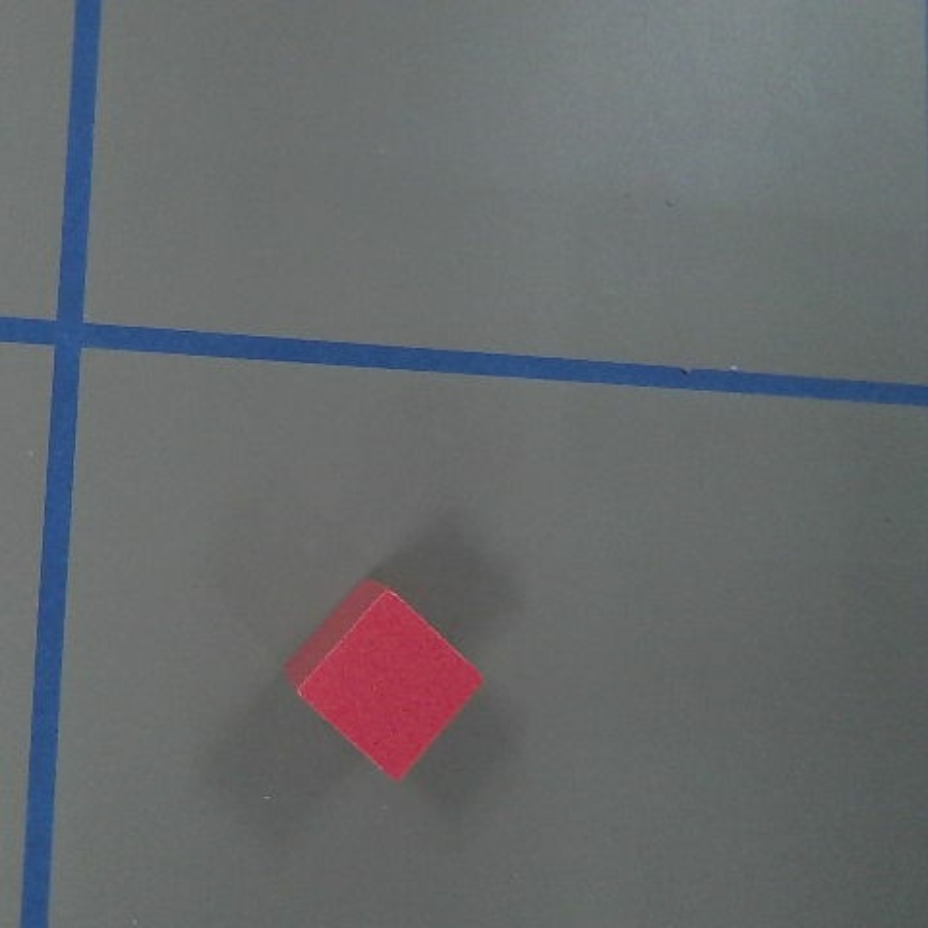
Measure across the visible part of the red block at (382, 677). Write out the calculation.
Real size ≈ 4.9 cm
Opposite edges: (337, 727), (430, 626)
Apparent size = √((430 - 337)² + (727 - 626)²) = 137 px
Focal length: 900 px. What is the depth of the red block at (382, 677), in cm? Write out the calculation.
Depth = focal length · real size / apparent size = 900 · 4.9 / 137 = 32.2 cm
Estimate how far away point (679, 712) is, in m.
0.396
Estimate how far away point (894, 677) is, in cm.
41.8
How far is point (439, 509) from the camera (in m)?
0.381
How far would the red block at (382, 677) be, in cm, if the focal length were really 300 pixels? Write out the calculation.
Depth = focal length · real size / apparent size = 300 · 4.9 / 137 = 10.7 cm
